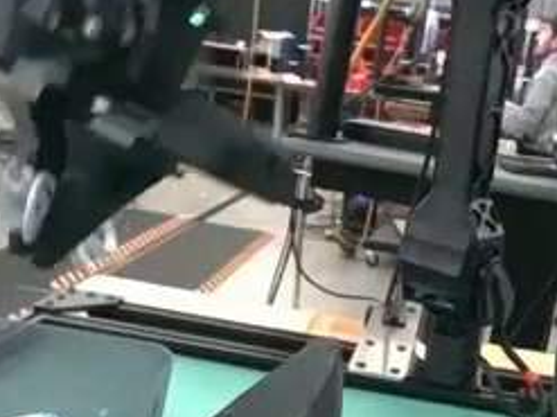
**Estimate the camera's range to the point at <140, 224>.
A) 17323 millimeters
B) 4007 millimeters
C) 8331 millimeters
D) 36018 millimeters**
B

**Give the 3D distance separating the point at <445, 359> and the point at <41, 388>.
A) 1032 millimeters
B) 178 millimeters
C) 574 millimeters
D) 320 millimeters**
D

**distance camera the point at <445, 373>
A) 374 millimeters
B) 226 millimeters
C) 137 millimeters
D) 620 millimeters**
D

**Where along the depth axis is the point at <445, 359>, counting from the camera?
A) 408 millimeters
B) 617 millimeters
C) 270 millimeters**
B

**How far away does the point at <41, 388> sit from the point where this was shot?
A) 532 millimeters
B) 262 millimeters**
A

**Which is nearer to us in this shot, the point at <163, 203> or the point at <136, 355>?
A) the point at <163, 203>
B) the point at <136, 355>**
B

